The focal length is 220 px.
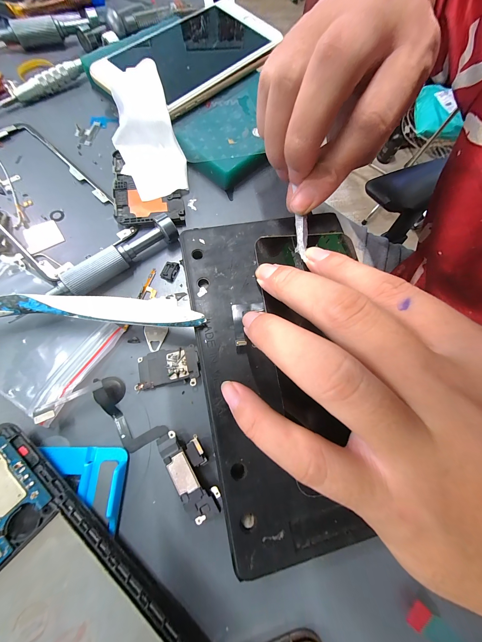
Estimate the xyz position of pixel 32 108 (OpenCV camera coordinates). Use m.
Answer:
(-0.170, -0.174, 0.182)

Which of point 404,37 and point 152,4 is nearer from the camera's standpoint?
point 404,37

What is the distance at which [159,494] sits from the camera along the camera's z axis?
0.365 feet

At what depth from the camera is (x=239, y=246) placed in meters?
0.143

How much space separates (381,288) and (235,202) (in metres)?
0.125

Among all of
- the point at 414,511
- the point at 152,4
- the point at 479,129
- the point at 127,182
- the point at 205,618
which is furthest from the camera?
the point at 152,4

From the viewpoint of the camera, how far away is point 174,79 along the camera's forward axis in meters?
0.215

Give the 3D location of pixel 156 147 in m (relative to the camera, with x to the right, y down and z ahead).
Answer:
(-0.066, -0.136, 0.174)

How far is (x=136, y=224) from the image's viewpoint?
15.5 centimetres

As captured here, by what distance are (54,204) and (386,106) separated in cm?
20.8

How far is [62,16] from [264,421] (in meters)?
0.402

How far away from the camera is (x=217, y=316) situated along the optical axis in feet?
0.417

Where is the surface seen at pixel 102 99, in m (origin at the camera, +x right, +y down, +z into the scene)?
(-0.119, -0.191, 0.192)

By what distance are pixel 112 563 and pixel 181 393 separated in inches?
2.78

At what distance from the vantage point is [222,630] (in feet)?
0.325

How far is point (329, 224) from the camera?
0.502ft

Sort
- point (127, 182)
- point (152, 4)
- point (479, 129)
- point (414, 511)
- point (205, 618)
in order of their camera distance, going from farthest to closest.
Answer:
point (152, 4)
point (479, 129)
point (127, 182)
point (205, 618)
point (414, 511)

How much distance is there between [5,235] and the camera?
0.462 feet

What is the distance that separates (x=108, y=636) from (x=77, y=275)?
0.531 ft

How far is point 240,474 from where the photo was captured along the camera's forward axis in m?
0.104

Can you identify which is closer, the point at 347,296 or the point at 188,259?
the point at 347,296

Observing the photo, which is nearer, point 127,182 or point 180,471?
point 180,471
